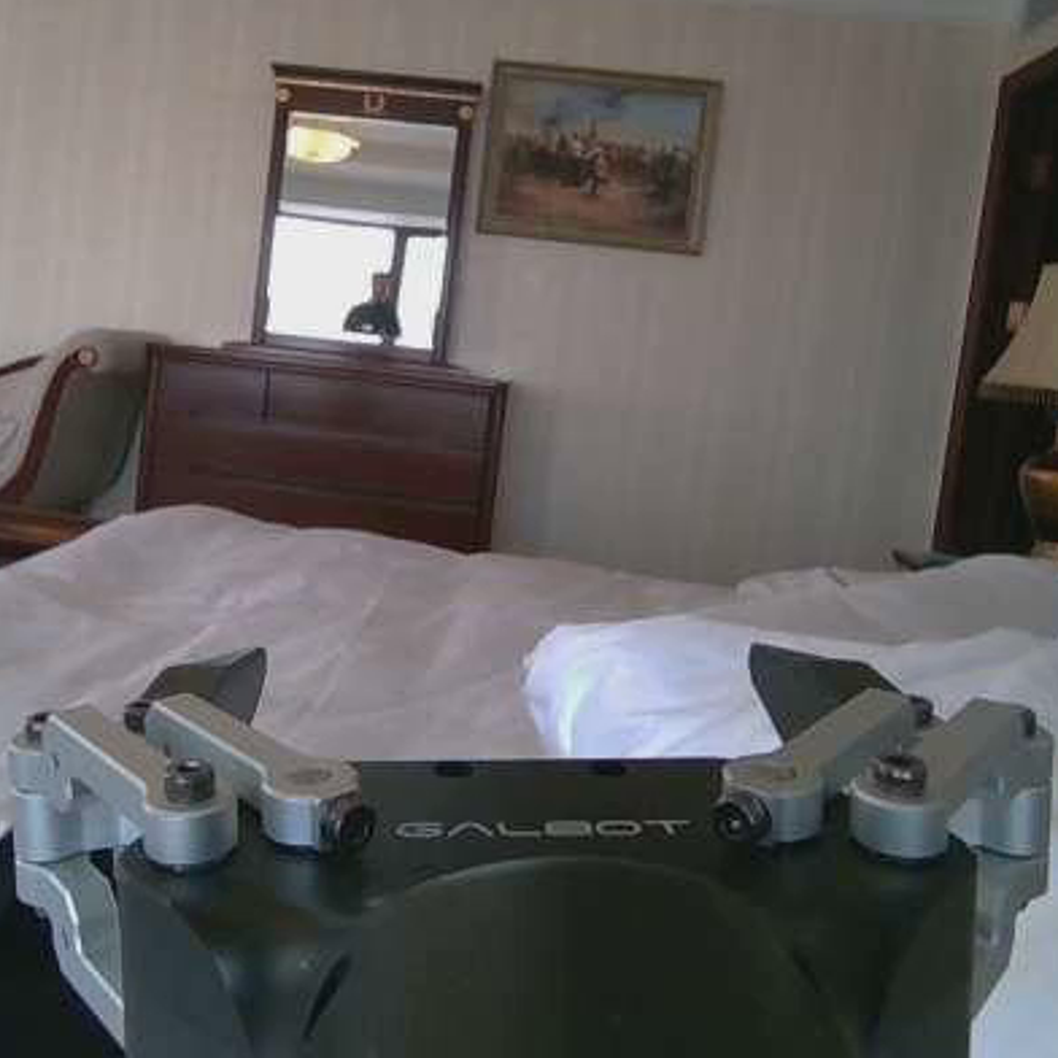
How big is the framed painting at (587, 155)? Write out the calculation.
Actual span: about 78.1 cm
Endpoints: (485, 145), (711, 168)
Span in pixels = sqrt((711 - 485)^2 + (168 - 145)^2) = 227 px
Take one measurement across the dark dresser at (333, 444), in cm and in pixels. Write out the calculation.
Actual span: about 112.3 cm
Endpoints: (144, 424), (498, 463)
Span in pixels = sqrt((498 - 144)^2 + (463 - 424)^2) = 356 px
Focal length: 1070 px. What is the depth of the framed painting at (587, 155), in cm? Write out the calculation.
Depth = focal length * actual span / span in pixels = 1070 * 78.1 / 227 = 368.1 cm
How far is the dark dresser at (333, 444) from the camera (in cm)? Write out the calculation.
Depth = focal length * actual span / span in pixels = 1070 * 112.3 / 356 = 337.5 cm
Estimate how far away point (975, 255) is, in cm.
357.7
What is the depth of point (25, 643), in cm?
106.0
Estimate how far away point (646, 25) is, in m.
3.647
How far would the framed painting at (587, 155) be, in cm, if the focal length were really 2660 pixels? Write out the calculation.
Depth = focal length * actual span / span in pixels = 2660 * 78.1 / 227 = 915.2 cm
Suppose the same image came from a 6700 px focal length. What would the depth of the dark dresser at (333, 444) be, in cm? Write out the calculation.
Depth = focal length * actual span / span in pixels = 6700 * 112.3 / 356 = 2113.5 cm
